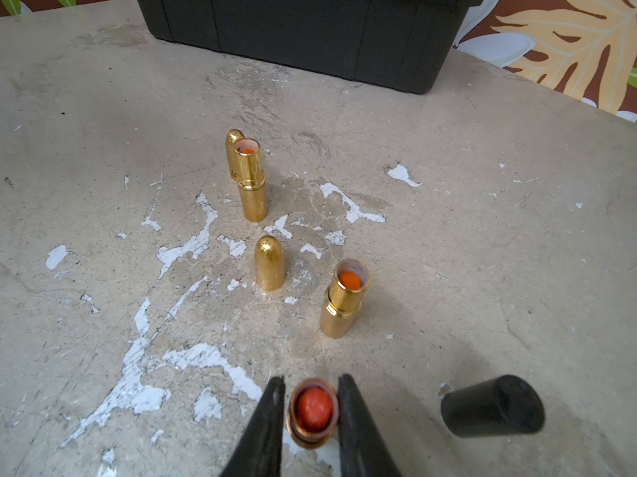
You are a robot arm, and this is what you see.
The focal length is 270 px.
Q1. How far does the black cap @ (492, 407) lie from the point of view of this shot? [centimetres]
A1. 11.6 cm, roughly.

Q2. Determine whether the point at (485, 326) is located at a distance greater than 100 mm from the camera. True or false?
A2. true

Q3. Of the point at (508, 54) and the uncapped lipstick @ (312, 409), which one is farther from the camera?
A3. The point at (508, 54) is farther.

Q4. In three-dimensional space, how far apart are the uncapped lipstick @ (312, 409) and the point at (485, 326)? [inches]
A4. 5.6 in or so.

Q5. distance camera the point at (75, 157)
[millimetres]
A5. 225 mm.

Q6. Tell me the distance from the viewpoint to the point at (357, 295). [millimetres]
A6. About 123 mm.

